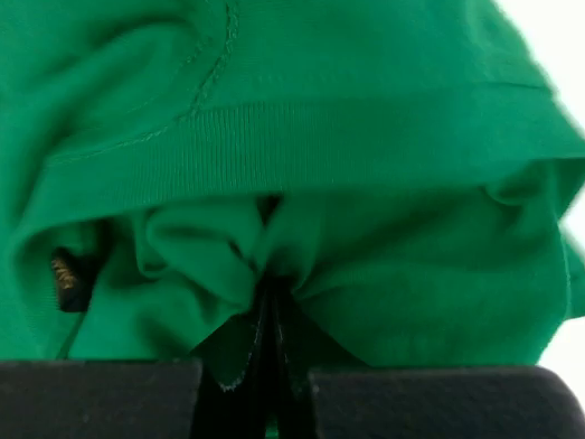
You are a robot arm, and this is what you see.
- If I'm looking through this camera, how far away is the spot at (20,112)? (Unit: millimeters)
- 110 millimeters
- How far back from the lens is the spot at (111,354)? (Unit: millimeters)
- 132 millimeters
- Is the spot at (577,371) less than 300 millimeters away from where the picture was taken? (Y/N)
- Y
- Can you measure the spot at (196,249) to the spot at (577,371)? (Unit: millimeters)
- 183 millimeters
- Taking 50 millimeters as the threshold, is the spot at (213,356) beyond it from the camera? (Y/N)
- Y
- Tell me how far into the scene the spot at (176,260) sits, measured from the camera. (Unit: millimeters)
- 112 millimeters
